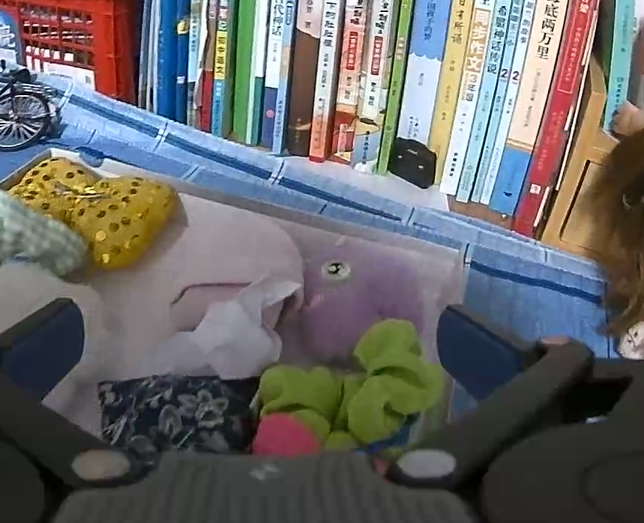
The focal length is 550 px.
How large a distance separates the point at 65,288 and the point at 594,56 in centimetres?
39.8

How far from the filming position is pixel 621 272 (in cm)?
32.2

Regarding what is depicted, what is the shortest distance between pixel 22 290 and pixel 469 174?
0.342 meters

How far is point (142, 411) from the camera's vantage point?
21.8cm

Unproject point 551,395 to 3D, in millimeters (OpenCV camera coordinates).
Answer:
(35, 21, 78)

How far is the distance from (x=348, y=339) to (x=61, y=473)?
0.731ft

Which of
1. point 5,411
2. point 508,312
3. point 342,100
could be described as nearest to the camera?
point 5,411

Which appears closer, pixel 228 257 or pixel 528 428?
pixel 528 428

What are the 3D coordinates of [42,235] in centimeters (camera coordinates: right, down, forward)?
(-14.2, -1.0, 26.0)

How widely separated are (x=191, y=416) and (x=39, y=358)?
0.132 metres

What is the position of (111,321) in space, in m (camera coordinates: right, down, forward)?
(-0.111, 0.034, 0.283)

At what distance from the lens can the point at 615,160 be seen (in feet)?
1.044

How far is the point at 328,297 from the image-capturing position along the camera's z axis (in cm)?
28.8

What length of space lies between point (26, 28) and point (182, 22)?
0.595 ft

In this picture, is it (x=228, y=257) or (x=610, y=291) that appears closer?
(x=228, y=257)

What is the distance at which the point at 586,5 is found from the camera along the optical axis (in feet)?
0.991

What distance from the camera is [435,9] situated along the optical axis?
0.386 metres

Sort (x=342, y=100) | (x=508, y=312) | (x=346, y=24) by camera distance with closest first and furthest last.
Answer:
(x=508, y=312)
(x=346, y=24)
(x=342, y=100)

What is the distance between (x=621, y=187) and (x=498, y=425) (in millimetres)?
298

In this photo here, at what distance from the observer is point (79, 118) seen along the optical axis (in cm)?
44.8

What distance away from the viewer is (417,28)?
39.8cm

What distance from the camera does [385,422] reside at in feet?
0.699
